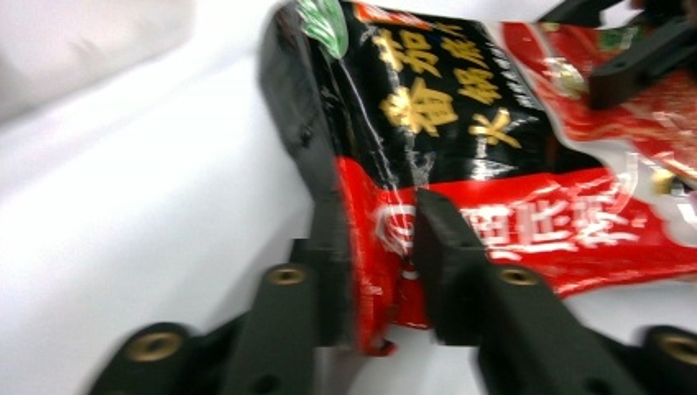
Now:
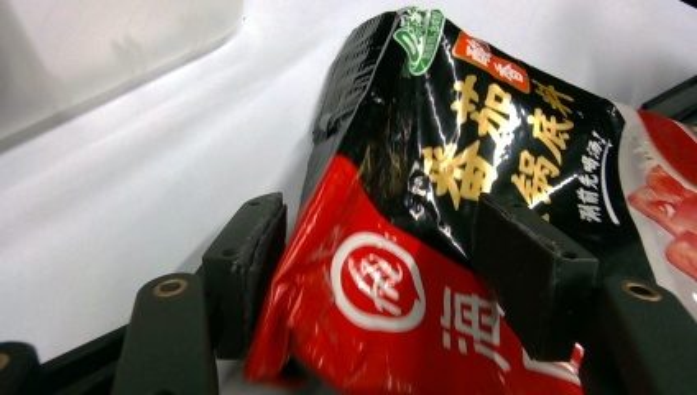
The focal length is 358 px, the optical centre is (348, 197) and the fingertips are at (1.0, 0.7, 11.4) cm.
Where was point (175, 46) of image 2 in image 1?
[131, 46]
